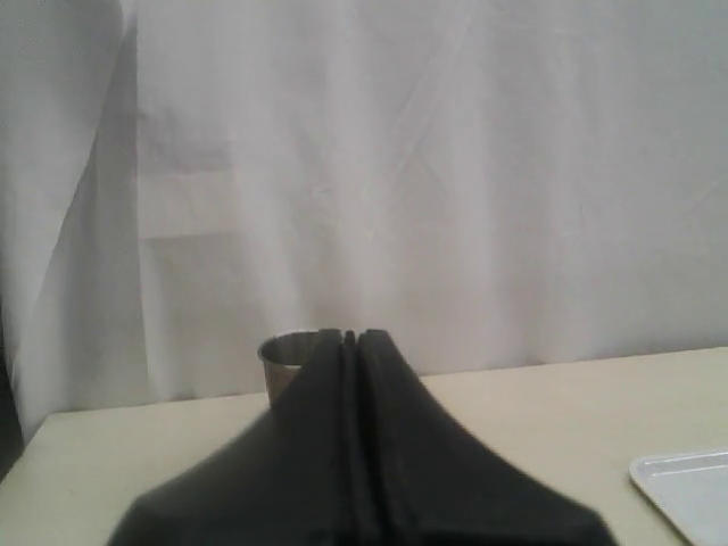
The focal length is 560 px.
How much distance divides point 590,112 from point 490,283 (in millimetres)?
250

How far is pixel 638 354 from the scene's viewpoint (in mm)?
804

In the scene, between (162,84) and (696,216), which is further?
(696,216)

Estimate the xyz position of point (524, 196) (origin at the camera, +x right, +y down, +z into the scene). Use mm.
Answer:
(211, -67, 726)

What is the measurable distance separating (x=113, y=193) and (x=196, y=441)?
0.941ft

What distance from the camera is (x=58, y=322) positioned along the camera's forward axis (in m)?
0.644

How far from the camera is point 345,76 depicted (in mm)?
645

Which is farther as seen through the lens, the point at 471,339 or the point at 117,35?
the point at 471,339

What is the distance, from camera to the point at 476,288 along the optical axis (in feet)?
2.436

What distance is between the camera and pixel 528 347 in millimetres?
774

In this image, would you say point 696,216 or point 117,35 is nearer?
point 117,35

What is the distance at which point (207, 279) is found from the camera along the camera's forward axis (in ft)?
2.199

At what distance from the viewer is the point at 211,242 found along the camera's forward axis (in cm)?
66.0

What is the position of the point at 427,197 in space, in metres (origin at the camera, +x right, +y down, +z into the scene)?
(0.082, -0.063, 0.700)

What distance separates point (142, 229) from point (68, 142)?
11.7 cm

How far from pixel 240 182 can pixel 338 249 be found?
0.470 ft

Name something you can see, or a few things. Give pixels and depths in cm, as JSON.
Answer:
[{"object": "tray", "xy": [689, 488], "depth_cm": 50.9}]

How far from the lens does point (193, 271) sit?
26.18 inches
